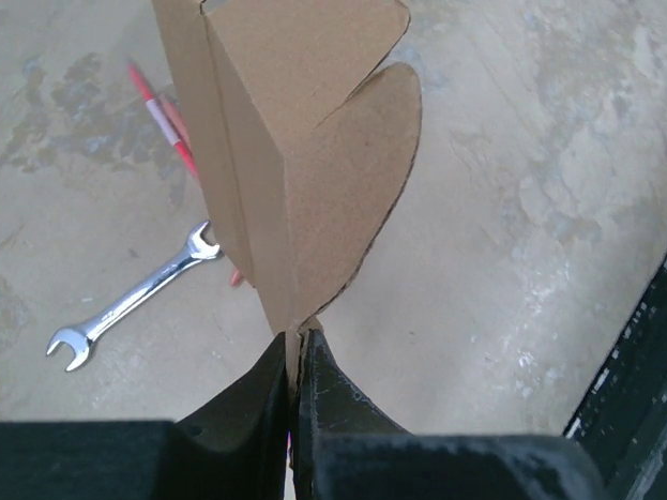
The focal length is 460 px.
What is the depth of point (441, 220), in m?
0.390
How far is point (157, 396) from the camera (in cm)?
36.7
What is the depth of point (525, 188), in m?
0.394
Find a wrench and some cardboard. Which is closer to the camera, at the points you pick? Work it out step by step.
Wrench: at (77, 336), depth: about 37.2 cm
Cardboard: at (304, 129), depth: about 11.8 cm
Compare the depths: 11.8 < 37.2
Closer to the camera: cardboard
